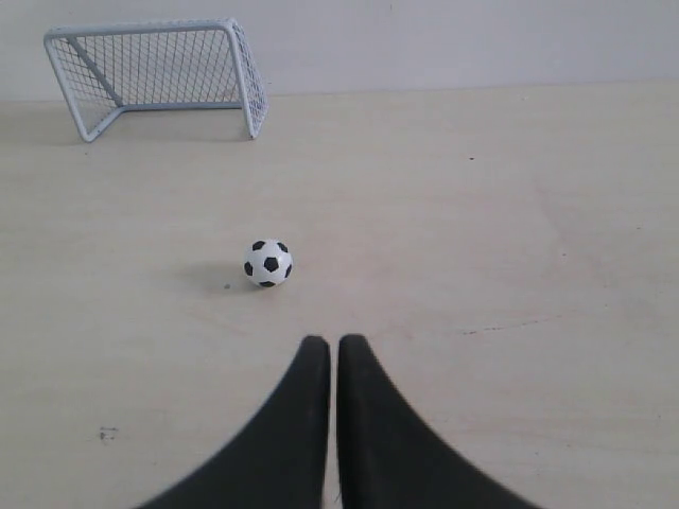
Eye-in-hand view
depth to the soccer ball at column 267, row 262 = 37.2 cm.
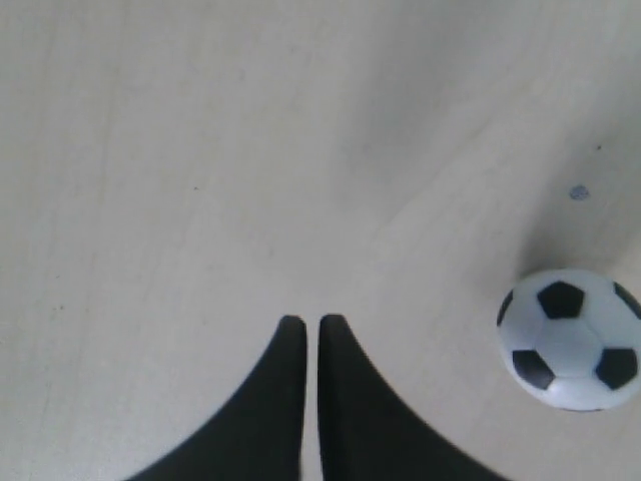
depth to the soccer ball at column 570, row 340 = 11.1 cm.
